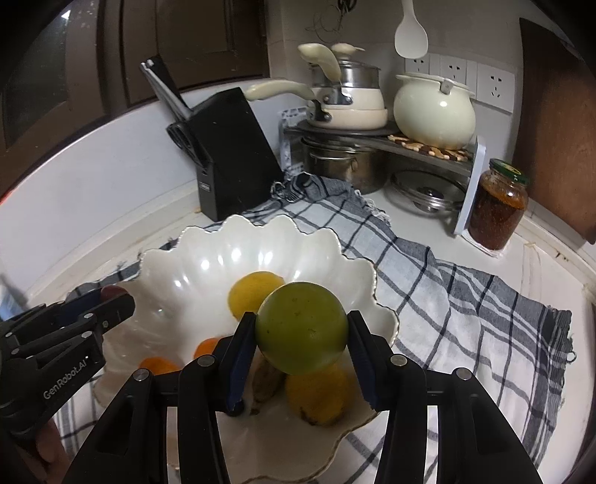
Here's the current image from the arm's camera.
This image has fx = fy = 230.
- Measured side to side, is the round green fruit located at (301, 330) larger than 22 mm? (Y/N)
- Y
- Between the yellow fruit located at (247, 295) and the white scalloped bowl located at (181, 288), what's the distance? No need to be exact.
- about 113 mm
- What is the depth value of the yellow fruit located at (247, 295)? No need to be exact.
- about 205 mm
